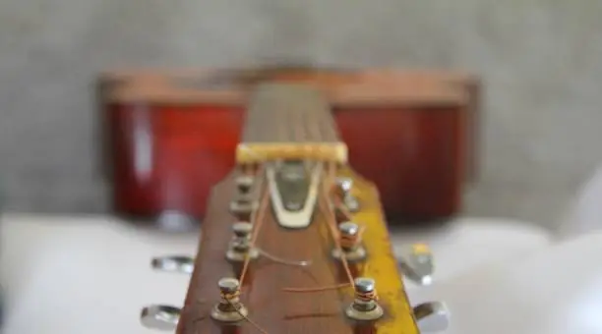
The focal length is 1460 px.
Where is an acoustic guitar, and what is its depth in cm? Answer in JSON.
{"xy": [210, 122], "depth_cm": 148.6}
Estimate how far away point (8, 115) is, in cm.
178.6
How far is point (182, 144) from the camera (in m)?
1.49
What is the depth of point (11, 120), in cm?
178.8
